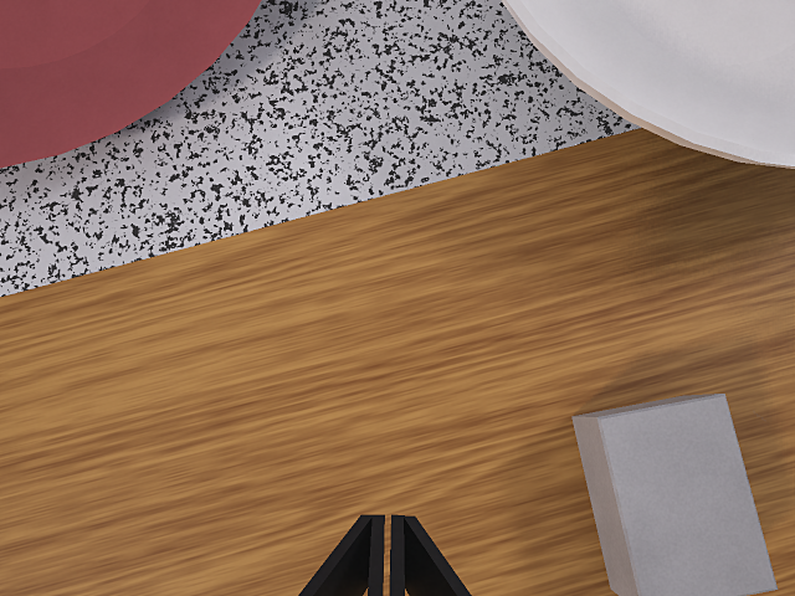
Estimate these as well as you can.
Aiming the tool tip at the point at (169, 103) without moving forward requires 0.07 m left and 0.06 m up.
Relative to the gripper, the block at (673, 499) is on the right.
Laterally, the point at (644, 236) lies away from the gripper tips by 0.08 m right.
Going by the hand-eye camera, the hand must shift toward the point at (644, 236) up.
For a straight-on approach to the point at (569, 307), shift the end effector 0.05 m right and 0.00 m up.
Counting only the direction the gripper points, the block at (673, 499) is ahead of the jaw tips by 0.06 m.
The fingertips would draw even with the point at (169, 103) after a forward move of 0.14 m.
